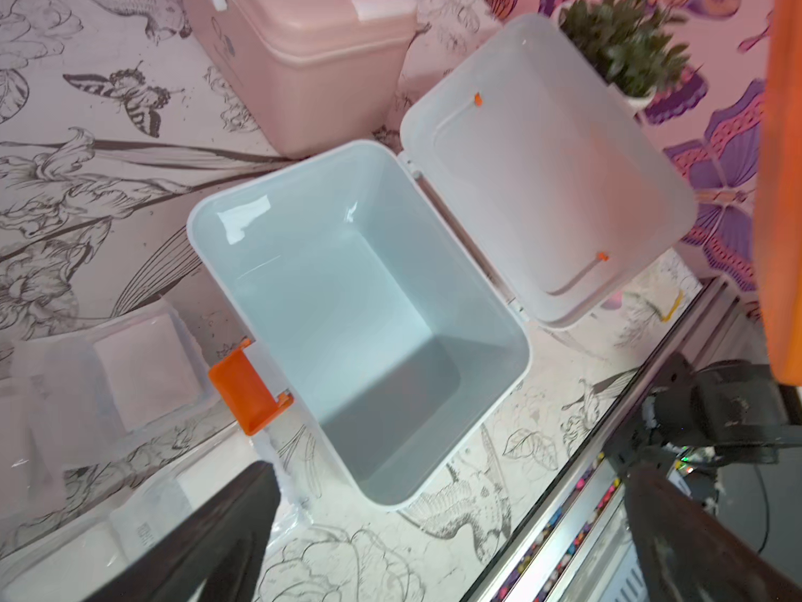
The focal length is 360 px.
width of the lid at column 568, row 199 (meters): 0.23
